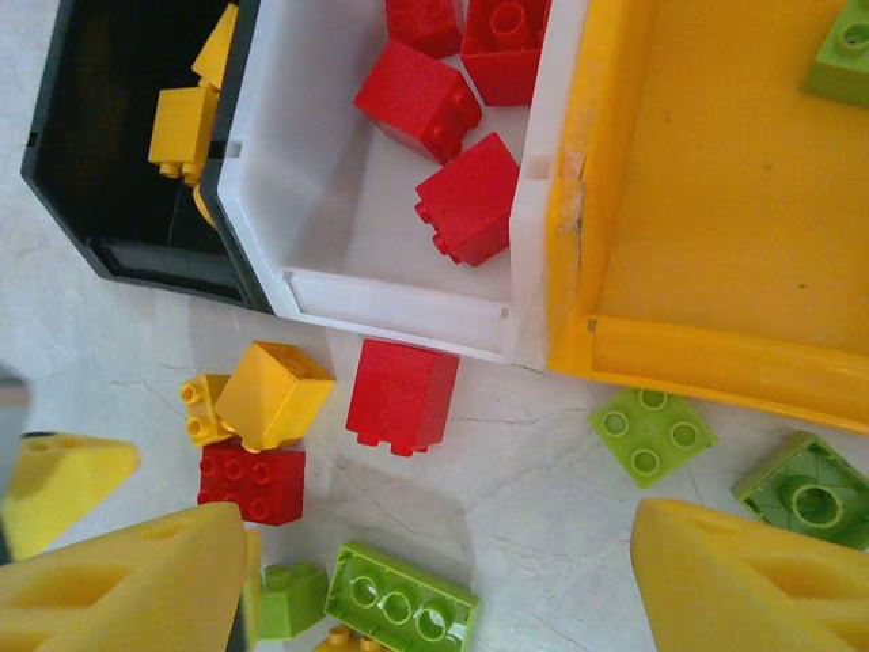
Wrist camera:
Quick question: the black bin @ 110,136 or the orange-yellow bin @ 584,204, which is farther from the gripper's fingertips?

The black bin

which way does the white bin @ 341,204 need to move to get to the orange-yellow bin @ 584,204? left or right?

Right

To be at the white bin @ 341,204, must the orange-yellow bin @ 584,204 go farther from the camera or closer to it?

Farther

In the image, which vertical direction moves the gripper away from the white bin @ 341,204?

Down

